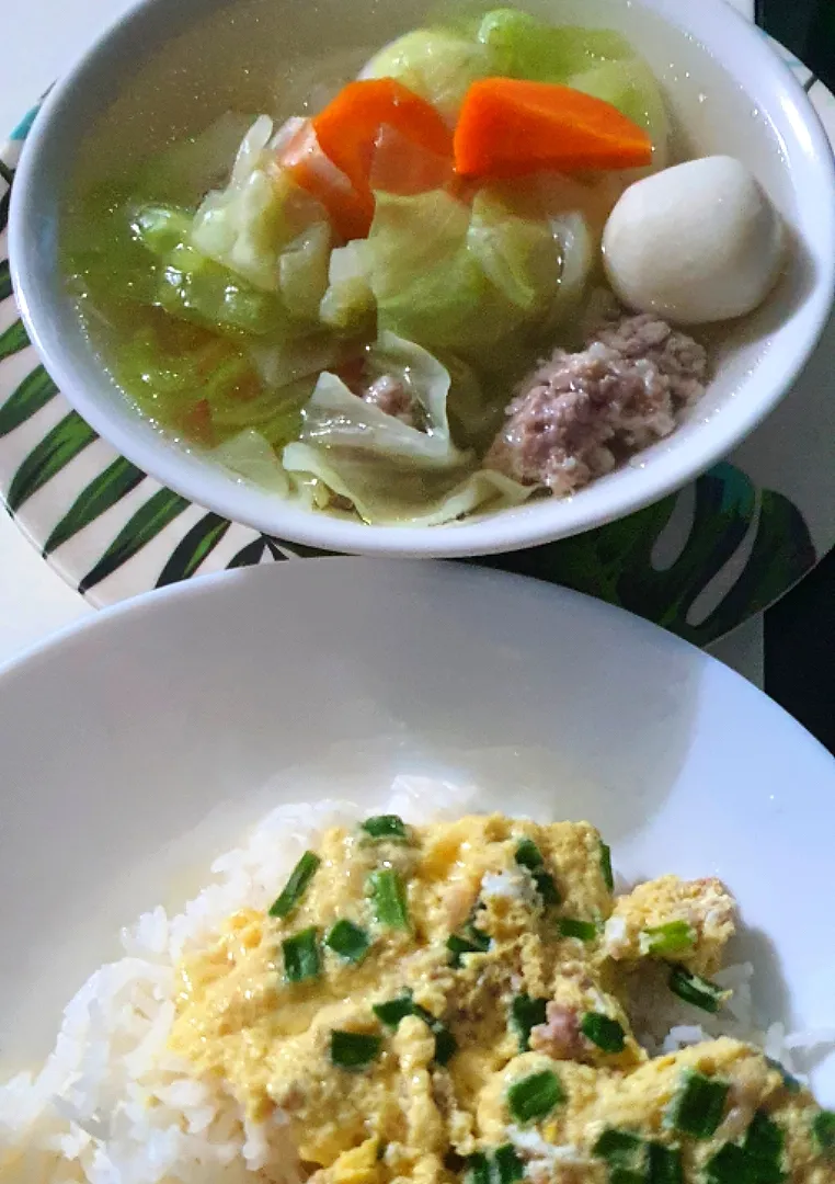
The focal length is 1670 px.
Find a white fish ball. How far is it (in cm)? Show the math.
Location: (696, 241)
Edge pixels: (606, 263), (780, 223)
Apparent size = √((780 - 606)² + (263 - 223)²) = 179 px
Real size ≈ 3.4 cm
Depth = focal length · real size / apparent size = 1670 · 3.4 / 179 = 31.7 cm
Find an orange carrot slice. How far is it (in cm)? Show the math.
Location: (541, 131)
Edge pixels: (457, 126), (651, 143)
Apparent size = √((651 - 457)² + (143 - 126)²) = 195 px
Real size ≈ 3.8 cm
Depth = focal length · real size / apparent size = 1670 · 3.8 / 195 = 32.5 cm
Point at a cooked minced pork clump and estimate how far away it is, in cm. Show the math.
Location: (598, 405)
Edge pixels: (494, 469), (696, 341)
Apparent size = √((696 - 494)² + (469 - 341)²) = 239 px
Real size ≈ 4.5 cm
Depth = focal length · real size / apparent size = 1670 · 4.5 / 239 = 31.4 cm
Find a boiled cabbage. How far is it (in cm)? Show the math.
Location: (402, 488)
Edge pixels: (284, 467), (525, 500)
Apparent size = √((525 - 284)² + (500 - 467)²) = 243 px
Real size ≈ 4.7 cm
Depth = focal length · real size / apparent size = 1670 · 4.7 / 243 = 32.3 cm
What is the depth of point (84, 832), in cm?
33.3
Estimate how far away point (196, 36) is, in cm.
35.3
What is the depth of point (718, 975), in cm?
31.3
